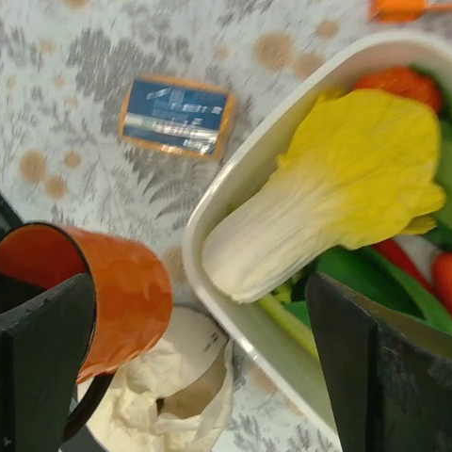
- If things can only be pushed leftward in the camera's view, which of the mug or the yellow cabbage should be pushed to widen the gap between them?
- The mug
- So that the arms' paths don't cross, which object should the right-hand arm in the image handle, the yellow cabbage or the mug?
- The yellow cabbage
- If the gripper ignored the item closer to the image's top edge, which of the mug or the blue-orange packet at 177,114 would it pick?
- The mug
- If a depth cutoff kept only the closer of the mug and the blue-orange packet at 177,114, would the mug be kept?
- Yes
